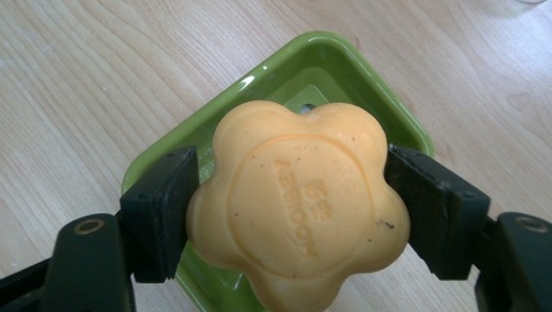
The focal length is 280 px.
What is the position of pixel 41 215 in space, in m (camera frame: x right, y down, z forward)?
(-0.128, 0.033, 0.154)

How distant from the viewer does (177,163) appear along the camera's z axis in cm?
7.8

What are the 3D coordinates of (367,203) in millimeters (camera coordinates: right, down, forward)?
(21, 11, 66)

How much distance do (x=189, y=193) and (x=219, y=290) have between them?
6.8 cm

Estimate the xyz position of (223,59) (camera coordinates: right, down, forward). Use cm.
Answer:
(-3.2, -5.9, 17.1)

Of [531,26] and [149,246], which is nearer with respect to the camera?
[149,246]

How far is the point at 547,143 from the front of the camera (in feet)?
0.566

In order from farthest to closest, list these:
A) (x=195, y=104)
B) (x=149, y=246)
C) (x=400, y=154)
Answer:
(x=195, y=104), (x=400, y=154), (x=149, y=246)

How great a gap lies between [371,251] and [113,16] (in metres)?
0.194

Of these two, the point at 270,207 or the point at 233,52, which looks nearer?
the point at 270,207

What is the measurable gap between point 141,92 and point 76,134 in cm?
4.3

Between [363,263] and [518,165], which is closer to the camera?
[363,263]

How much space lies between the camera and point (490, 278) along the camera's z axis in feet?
0.203

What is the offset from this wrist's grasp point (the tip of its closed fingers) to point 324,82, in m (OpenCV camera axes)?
(0.018, -0.047, 0.042)

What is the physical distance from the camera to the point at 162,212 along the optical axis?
0.208 ft

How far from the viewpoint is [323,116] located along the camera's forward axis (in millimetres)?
74

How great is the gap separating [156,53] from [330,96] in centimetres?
10.7

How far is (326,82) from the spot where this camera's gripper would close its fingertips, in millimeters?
65

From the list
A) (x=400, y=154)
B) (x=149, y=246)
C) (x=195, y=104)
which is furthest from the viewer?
(x=195, y=104)

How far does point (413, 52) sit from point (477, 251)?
14.7 centimetres

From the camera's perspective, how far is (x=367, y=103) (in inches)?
5.73

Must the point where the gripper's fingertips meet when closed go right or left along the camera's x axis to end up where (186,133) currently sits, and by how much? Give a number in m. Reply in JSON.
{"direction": "left", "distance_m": 0.049}

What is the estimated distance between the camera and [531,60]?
0.180 meters

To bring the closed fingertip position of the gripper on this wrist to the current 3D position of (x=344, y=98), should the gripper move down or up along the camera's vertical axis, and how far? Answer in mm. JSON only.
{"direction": "up", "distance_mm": 38}

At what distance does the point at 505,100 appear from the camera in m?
0.176

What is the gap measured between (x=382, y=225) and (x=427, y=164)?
0.025 meters

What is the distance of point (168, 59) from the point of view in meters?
0.170
